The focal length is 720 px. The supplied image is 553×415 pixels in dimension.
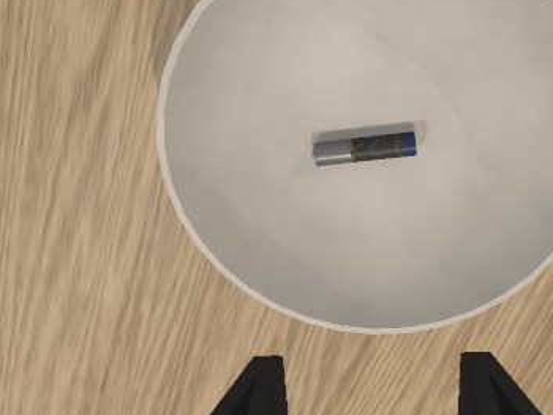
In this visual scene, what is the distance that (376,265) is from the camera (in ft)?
1.066

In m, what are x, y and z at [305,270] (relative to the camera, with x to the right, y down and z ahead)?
(0.013, 0.028, 0.323)

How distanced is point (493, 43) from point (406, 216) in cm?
8.8

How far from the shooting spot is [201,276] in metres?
0.362

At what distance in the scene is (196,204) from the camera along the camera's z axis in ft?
0.991

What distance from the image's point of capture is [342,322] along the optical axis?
1.030 feet

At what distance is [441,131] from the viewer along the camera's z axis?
306mm

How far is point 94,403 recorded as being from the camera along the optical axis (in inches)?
16.19

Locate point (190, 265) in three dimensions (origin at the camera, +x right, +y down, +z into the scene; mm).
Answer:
(-42, 29, 360)

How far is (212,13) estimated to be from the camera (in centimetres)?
26.2

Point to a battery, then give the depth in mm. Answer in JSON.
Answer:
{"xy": [364, 149], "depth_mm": 304}

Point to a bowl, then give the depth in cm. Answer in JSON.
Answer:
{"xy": [381, 68], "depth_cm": 29.7}

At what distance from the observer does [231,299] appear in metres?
0.366
